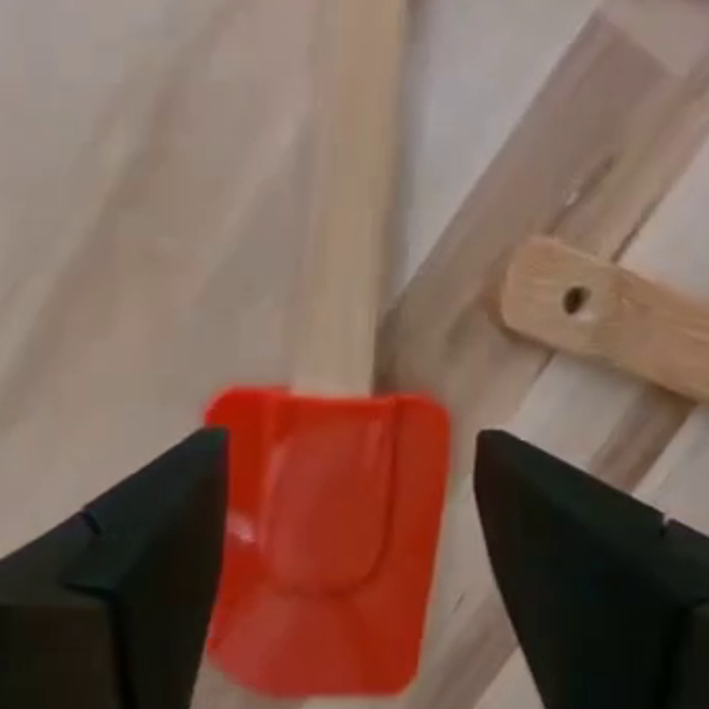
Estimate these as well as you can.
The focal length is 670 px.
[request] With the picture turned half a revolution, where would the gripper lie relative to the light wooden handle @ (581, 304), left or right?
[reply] right
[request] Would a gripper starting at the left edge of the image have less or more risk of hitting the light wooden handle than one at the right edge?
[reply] less
